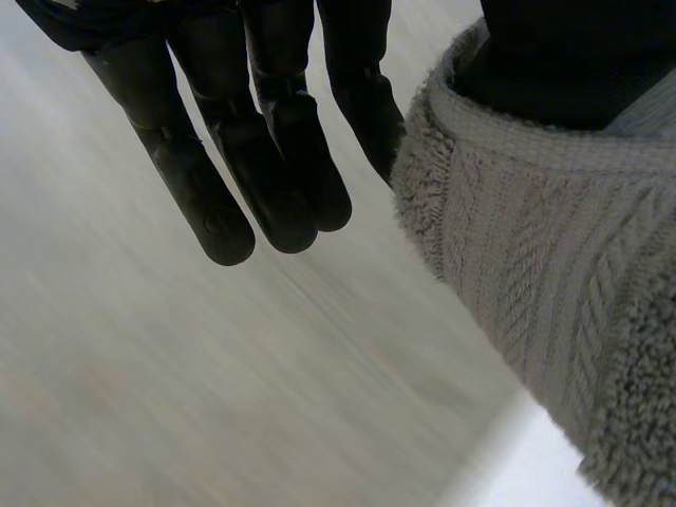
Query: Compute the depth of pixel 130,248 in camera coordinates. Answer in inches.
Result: approximately 19.5 inches
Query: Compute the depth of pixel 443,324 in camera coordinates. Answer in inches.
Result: approximately 22.5 inches
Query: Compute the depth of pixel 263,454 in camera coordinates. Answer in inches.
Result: approximately 18.5 inches
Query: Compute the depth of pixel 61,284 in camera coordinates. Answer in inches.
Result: approximately 18.4 inches
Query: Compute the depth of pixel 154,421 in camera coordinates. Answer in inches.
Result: approximately 17.8 inches
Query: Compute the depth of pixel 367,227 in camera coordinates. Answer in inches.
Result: approximately 23.0 inches
